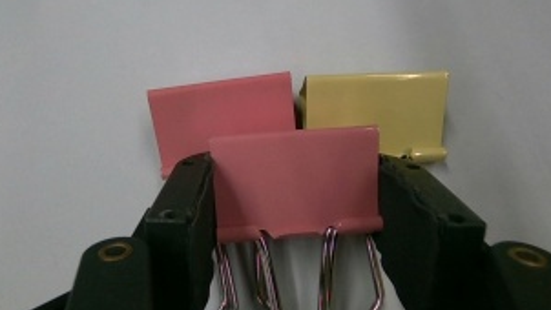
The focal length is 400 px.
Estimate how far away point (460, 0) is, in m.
0.151
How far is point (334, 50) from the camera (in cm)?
14.2
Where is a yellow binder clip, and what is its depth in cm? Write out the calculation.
Position in the image: (374, 101)
Edge pixels: (301, 117), (444, 117)
Span in the image = 444 - 301 = 143 px
Actual span ≈ 4.2 cm
Depth = focal length · actual span / span in the image = 400 · 4.2 / 143 = 11.7 cm
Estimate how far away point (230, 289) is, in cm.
10.8
